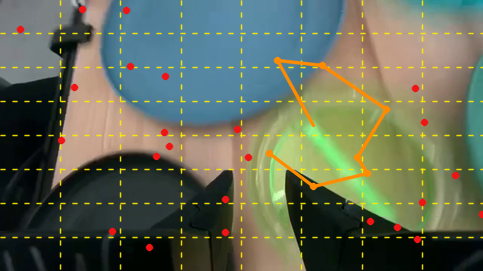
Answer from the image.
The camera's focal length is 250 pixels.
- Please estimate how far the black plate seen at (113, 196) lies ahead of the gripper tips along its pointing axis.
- 90 mm.
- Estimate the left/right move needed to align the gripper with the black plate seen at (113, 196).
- Left: 125 mm.
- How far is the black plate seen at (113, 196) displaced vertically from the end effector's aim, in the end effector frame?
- Down: 71 mm.
